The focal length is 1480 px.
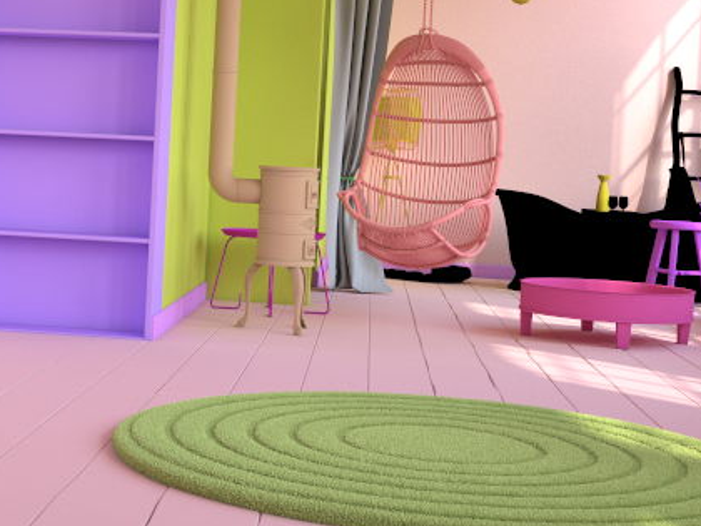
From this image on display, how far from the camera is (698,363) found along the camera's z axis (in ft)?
23.9

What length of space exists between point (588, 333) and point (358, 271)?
2.14 m

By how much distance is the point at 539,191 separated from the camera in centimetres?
1211

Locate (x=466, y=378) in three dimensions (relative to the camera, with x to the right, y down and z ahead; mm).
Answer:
(467, 469, 6227)

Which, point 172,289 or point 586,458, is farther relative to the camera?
point 172,289

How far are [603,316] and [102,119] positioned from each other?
2688mm

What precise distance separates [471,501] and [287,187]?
151 inches

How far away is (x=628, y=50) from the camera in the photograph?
12.0m

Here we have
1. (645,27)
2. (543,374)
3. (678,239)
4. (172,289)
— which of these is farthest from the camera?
(645,27)

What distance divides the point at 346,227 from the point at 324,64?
1.14 m

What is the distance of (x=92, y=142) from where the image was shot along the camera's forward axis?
22.7 ft

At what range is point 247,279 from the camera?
7.51 metres

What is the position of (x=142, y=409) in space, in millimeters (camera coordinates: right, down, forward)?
(-691, 490, 4916)

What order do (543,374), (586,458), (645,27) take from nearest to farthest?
1. (586,458)
2. (543,374)
3. (645,27)

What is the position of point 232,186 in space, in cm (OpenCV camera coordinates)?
(-59, -39, 744)

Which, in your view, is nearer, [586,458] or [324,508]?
[324,508]

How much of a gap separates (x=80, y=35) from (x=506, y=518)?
12.8 ft

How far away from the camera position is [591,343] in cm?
787

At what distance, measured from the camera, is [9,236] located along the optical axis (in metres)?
6.96

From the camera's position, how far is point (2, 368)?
5610 millimetres

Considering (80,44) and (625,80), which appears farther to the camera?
(625,80)

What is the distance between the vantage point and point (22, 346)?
628 cm

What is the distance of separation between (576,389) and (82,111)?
2.60 m
